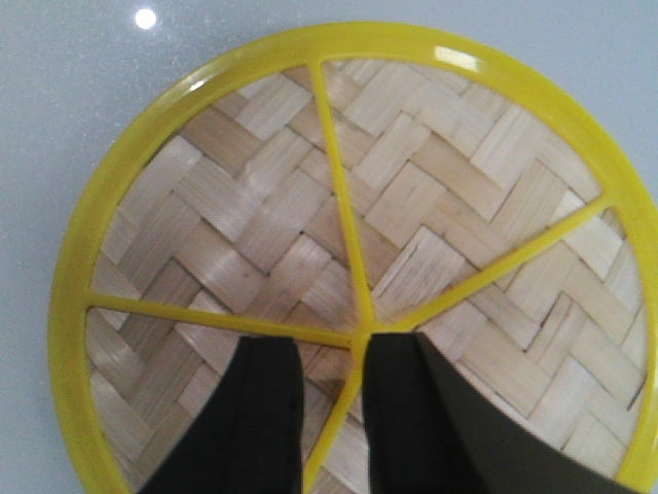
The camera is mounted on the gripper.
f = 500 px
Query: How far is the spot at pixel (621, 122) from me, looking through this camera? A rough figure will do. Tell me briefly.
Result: About 0.20 m from the camera.
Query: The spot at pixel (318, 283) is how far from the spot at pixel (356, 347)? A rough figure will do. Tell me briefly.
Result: Somewhere around 0.02 m.
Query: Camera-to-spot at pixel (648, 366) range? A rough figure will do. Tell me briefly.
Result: I'd say 0.17 m.
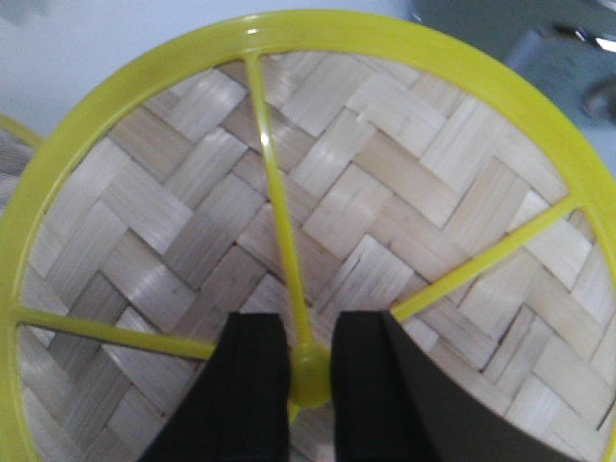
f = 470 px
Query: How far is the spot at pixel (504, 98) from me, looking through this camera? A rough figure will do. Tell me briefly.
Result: About 0.15 m from the camera.
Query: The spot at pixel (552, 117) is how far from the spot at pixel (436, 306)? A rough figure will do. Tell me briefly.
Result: Somewhere around 0.07 m.
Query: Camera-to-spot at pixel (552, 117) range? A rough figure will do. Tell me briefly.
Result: I'd say 0.15 m.
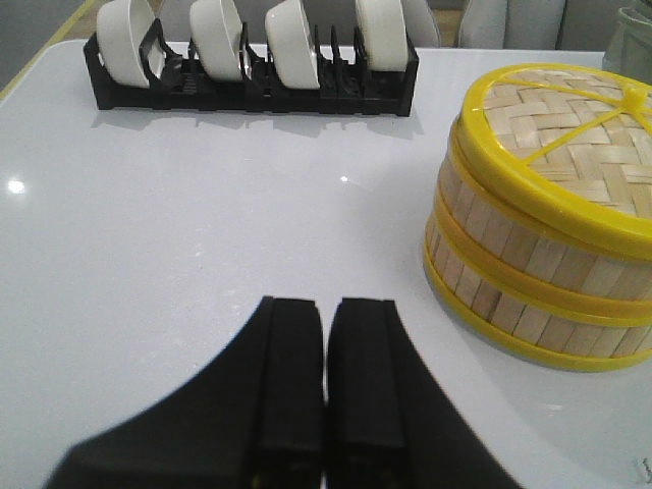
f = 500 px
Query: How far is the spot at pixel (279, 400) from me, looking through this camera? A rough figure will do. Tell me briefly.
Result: About 0.08 m from the camera.
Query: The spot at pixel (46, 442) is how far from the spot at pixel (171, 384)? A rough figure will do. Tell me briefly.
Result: Somewhere around 0.08 m.
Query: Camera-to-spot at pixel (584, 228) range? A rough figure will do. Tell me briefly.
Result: I'd say 0.30 m.
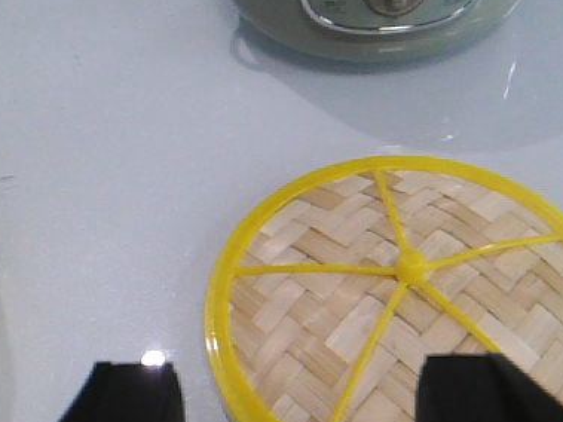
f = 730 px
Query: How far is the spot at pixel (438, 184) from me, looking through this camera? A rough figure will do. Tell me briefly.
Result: About 0.43 m from the camera.
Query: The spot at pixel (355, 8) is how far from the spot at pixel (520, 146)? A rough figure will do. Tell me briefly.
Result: Somewhere around 0.14 m.
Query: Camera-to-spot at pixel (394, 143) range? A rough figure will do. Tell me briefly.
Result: I'd say 0.50 m.
